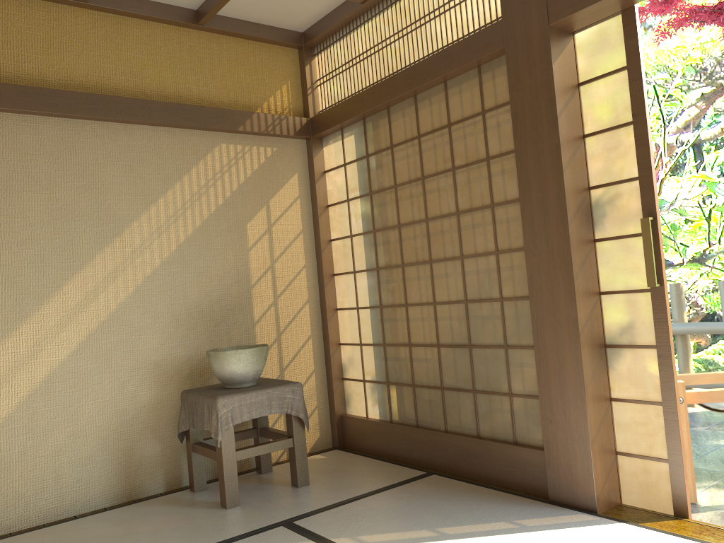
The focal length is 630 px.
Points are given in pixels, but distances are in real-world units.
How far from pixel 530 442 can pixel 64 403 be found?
2524 millimetres

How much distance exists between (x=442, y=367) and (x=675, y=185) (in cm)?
586

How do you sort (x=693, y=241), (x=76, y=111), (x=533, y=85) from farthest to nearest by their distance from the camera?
(x=693, y=241) > (x=76, y=111) > (x=533, y=85)

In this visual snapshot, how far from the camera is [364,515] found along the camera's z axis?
303 cm

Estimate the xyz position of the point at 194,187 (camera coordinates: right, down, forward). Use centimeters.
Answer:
(-107, -54, 403)

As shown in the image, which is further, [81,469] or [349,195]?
[349,195]

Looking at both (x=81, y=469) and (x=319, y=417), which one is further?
(x=319, y=417)

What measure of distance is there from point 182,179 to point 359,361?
169 cm

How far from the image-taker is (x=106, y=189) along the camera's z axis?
12.1ft

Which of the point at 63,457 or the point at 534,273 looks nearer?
the point at 534,273

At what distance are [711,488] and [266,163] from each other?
3.31 metres

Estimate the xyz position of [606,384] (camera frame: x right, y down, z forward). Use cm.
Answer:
(114, 53, 293)

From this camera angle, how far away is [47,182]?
3506 mm

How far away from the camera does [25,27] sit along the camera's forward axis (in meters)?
3.51

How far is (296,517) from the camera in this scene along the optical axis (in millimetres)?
3081

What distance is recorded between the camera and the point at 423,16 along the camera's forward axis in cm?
366

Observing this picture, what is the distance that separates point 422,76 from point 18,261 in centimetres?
245

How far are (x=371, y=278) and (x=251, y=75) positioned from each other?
64.6 inches

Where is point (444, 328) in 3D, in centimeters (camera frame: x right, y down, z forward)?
(48, 33, 365)

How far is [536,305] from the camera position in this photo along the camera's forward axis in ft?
9.88

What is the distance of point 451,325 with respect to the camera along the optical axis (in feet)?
11.8

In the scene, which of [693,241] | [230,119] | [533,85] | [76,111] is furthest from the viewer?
[693,241]

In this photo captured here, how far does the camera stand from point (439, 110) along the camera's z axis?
11.8ft
